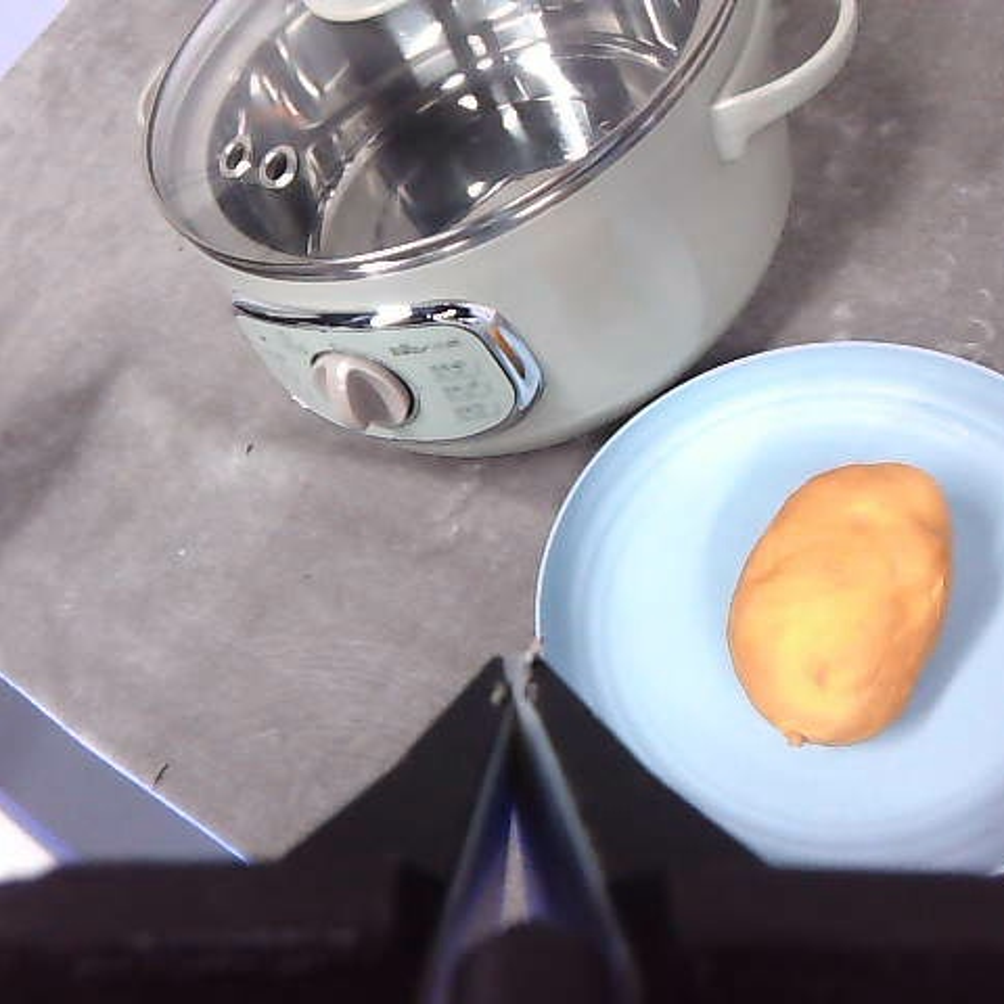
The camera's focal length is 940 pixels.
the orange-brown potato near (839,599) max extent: 9 cm.
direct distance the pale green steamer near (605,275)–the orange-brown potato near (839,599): 13 cm.
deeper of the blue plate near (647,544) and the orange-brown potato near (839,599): The blue plate.
